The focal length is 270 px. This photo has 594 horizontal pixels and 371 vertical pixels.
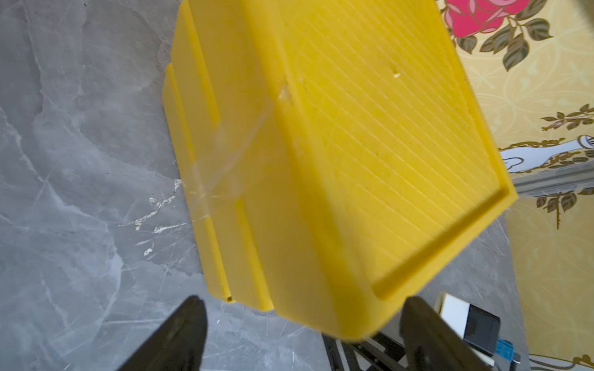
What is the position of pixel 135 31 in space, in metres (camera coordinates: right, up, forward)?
(-0.189, 0.170, 0.302)

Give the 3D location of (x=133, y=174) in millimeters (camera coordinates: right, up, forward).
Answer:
(-166, 12, 275)

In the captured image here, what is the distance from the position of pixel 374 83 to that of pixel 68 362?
11.93 inches

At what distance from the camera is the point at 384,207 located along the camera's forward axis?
0.446 feet

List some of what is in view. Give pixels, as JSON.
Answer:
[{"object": "flat clear strip", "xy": [234, 150]}]

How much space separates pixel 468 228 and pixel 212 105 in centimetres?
17.6

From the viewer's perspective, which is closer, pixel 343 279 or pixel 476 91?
pixel 343 279

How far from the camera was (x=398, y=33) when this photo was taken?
17.8 cm

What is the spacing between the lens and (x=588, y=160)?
591mm

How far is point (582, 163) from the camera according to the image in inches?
23.81

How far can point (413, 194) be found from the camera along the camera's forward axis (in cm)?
14.9

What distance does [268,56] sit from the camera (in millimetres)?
112

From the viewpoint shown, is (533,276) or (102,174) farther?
(533,276)

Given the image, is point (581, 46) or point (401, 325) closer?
point (401, 325)

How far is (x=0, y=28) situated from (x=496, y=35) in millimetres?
573

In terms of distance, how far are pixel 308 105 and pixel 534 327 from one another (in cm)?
83.8

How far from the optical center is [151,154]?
287 millimetres

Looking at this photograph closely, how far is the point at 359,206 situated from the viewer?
0.421 ft
